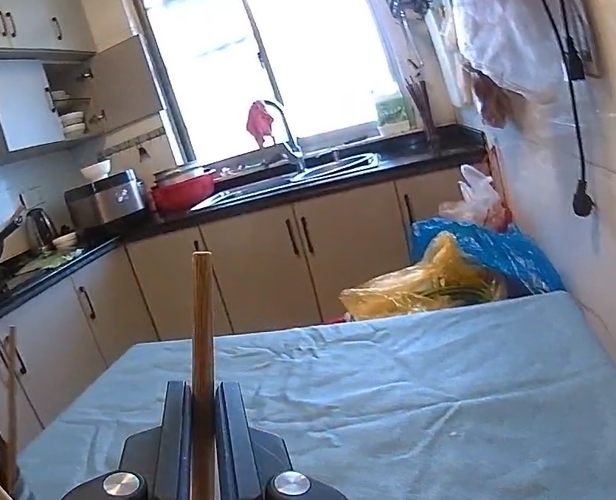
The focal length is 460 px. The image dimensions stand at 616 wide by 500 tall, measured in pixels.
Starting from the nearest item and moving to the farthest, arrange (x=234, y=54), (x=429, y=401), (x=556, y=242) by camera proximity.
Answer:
(x=429, y=401)
(x=556, y=242)
(x=234, y=54)

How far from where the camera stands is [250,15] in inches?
77.19

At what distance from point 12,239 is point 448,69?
195.4 centimetres

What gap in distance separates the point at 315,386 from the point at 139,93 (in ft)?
6.630

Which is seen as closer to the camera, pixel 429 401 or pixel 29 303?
pixel 429 401

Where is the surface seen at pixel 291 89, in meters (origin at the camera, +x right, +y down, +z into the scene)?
(-0.055, -0.766, 2.084)

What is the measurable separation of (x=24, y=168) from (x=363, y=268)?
1664mm

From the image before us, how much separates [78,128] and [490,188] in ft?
6.315

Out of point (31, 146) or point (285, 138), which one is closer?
point (31, 146)

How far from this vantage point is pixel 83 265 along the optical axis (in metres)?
1.478

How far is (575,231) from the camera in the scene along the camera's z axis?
72.4 centimetres

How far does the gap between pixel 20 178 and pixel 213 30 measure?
4.020 ft

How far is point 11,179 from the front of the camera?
5.881ft

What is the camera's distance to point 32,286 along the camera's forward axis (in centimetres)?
121.0

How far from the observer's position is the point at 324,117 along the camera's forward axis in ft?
6.891

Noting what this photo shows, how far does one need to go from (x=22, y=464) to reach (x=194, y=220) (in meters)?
1.290

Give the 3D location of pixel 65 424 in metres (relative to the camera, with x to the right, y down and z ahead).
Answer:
(-0.317, 0.237, 0.512)

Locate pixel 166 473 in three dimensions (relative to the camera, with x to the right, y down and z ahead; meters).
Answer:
(-0.025, 0.042, 0.075)

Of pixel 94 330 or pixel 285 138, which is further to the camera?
pixel 285 138

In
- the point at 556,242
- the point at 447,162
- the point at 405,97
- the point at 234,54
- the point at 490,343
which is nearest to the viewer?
the point at 490,343

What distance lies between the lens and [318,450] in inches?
15.93

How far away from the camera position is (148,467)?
7.8cm

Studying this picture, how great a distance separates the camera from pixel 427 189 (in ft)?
4.833
